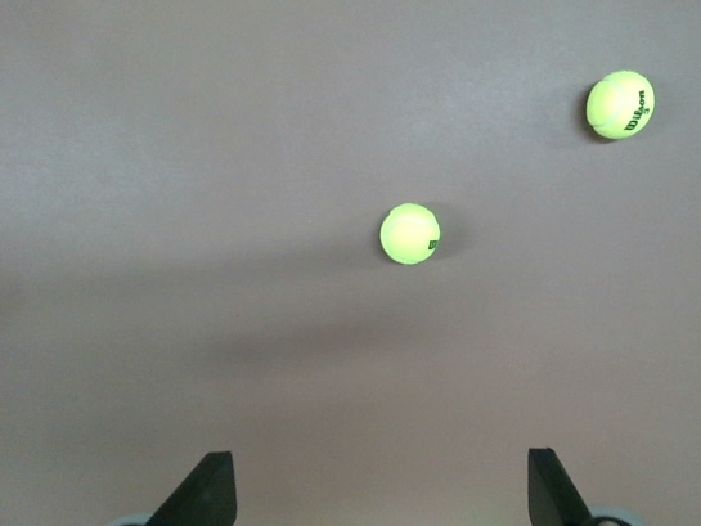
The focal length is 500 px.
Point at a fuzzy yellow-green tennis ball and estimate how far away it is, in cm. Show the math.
Position in the image: (621, 100)
Edges: (587, 105), (654, 105)
Size in pixels = 654 − 587 = 67 px
True size ≈ 6.6 cm
Depth = focal length × true size ÷ size in pixels = 500 × 6.6 ÷ 67 = 49.3 cm
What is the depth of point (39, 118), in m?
0.578
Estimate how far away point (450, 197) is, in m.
0.591
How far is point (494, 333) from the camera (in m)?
0.626
